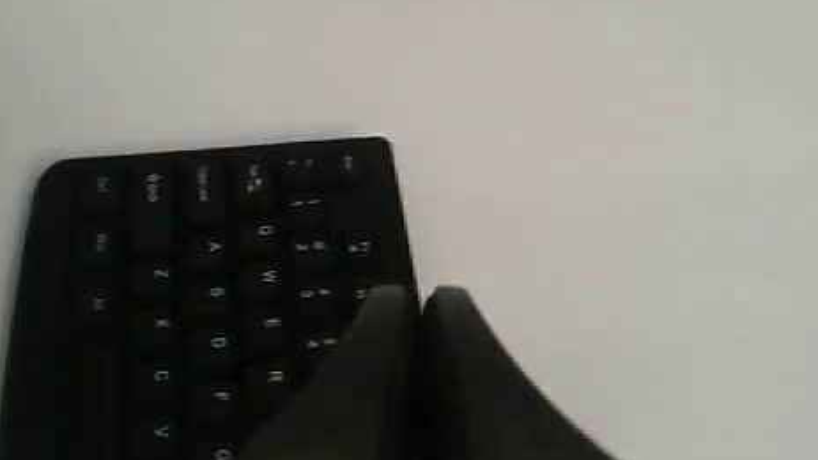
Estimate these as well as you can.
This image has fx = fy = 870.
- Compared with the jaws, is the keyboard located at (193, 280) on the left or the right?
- My answer: left.
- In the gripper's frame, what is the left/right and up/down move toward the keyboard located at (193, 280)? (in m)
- Move the gripper 0.076 metres to the left and 0.078 metres down.
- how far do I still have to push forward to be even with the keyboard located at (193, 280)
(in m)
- About 0.175 metres along the axis.
